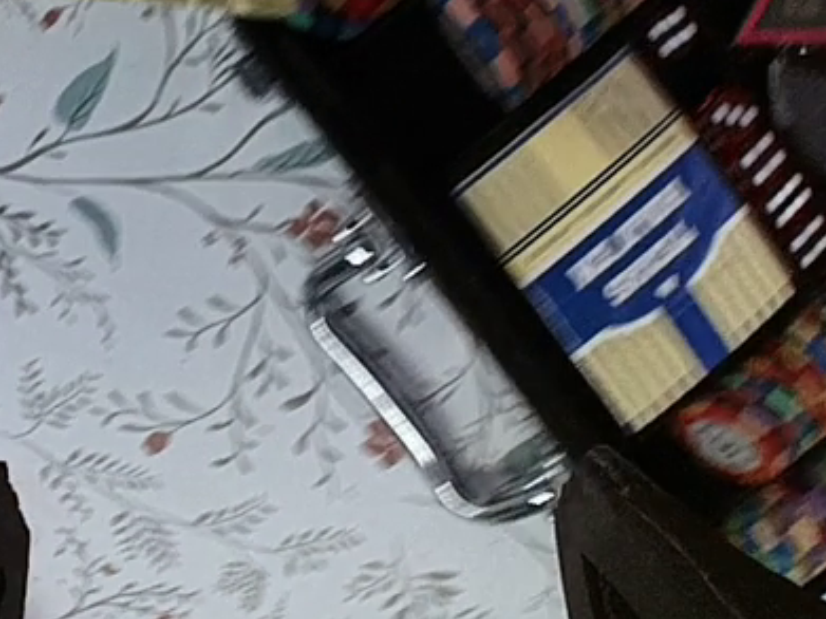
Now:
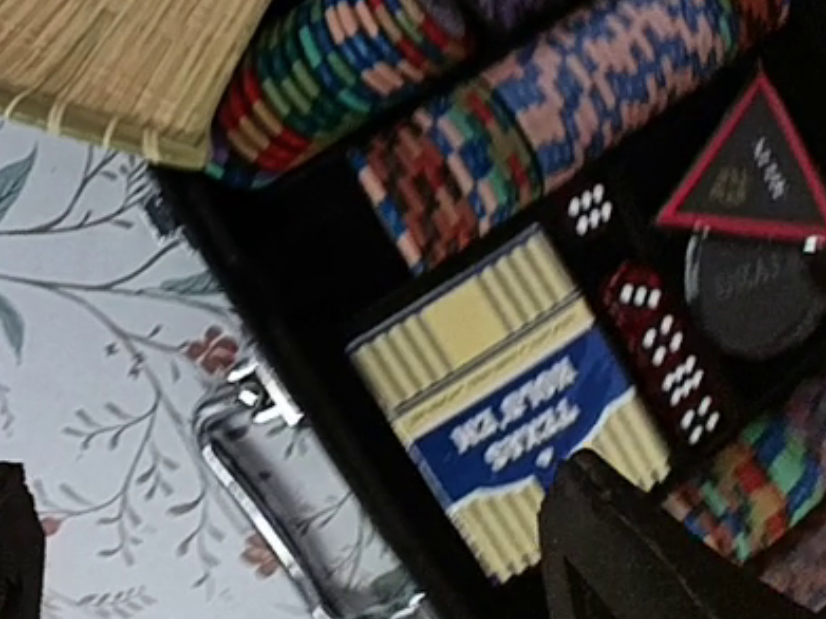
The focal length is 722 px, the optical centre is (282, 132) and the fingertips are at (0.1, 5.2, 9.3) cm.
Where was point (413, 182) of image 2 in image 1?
[501, 2]
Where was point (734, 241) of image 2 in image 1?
[815, 55]
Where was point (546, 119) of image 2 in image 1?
out of view
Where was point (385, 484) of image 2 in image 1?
[513, 327]
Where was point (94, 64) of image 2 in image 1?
out of view
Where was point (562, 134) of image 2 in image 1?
out of view
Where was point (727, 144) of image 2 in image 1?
out of view
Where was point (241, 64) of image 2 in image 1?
out of view
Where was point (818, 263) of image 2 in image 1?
out of view
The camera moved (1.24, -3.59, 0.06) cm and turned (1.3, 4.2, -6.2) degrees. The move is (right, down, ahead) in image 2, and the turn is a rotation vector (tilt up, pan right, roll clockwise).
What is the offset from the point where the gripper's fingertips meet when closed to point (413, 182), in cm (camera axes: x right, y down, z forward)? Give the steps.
Match in image 1: (501, 2)
Lens distortion: small
Without the rotation = (501, 2) rotated by (-1.3, -4.2, 6.2) degrees = (455, 42)
Parallax in y = 42 - 182 = -140 px
Pixels from centre = 42 - 132 = -90 px
Depth = (focal length * move down - pixels from centre * move ahead) / parallax = (722 * (-3.59) - (-90) * 0.06) / (-140) = (-2591.98 - (-5.4)) / (-140) = -2586.58 / (-140) = 18.5 cm
Right of the camera = (x - centre x) * depth / focal length = (413 - 282) * 18.5 / 722 = 3.4 cm
Down from the camera = (y - centre y) * depth / focal length = (182 - 132) * 18.5 / 722 = 1.3 cm
From the fingertips = (right, down, depth) - fingertips = (3.4, 1.3, 18.5) - (0.1, 5.2, 9.3) = (3.3, -3.9, 9.2) cm
Between the fingers? no
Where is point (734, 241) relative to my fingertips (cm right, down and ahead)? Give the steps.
Match in image 1: (815, 55)
Lens distortion: too large to triangulate
Depth by eye ≈ 19.6 cm
Right of the camera ≈ 14.3 cm
Down from the camera ≈ 3.4 cm
From the fingertips = (right, down, depth) - fingertips = (14.3, 3.4, 19.6) - (0.1, 5.2, 9.3) = (14.2, -1.8, 10.3) cm
Between the fingers? no
